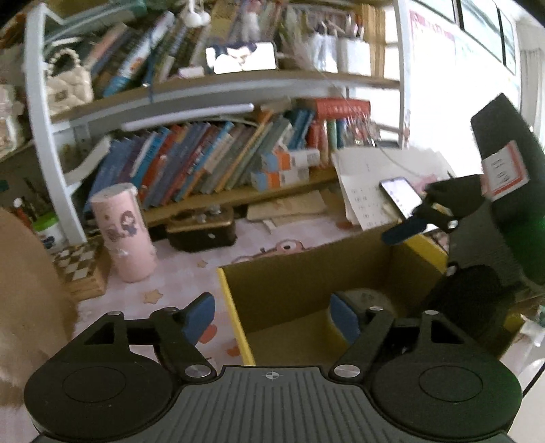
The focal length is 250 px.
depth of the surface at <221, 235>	0.47 m
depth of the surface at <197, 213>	0.49 m
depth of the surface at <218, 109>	0.52 m
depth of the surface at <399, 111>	0.71 m
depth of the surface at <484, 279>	0.11 m
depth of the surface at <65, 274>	0.35 m
